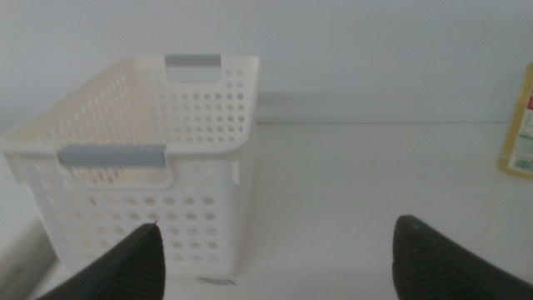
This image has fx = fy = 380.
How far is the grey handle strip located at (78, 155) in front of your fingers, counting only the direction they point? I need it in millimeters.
147
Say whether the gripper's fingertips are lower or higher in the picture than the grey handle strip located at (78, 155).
lower
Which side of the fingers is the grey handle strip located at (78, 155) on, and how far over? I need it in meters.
0.135 to the left
